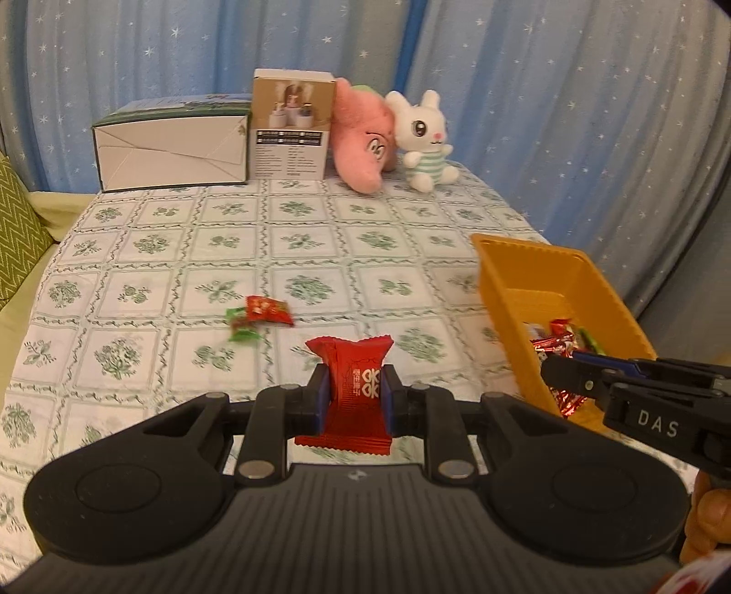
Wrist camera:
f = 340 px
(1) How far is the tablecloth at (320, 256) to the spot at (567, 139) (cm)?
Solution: 82.8
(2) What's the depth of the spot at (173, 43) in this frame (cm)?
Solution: 59.7
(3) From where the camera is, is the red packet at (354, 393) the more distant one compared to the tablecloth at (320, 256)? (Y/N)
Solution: N.
